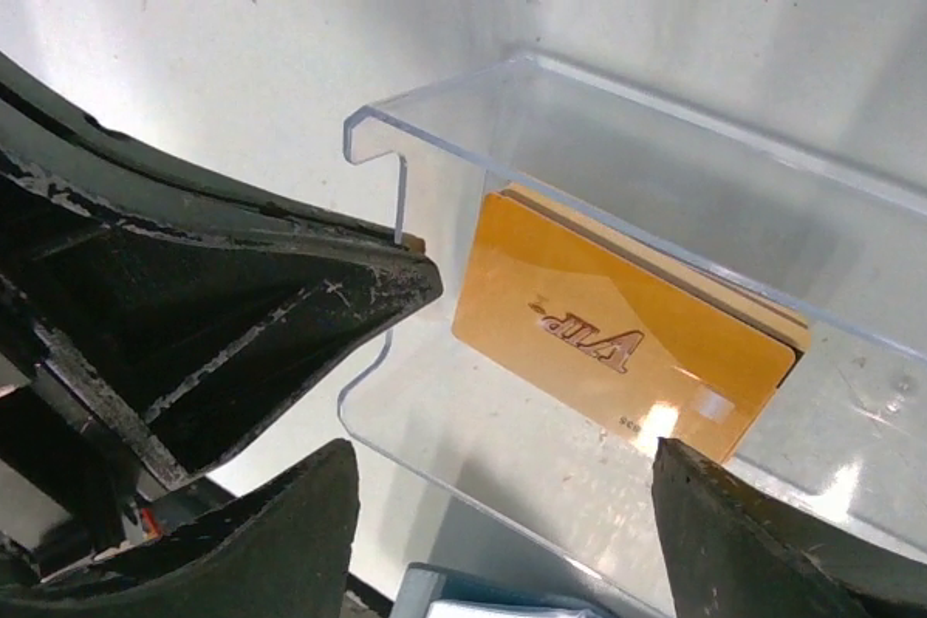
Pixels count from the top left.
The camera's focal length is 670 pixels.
Q1. side-to-side offset of the gold credit card from fingertips
(in millimetres)
A1. right 29mm

Q2. Does the TCP fall short of the gold credit card after 70mm along its heading?
A2. no

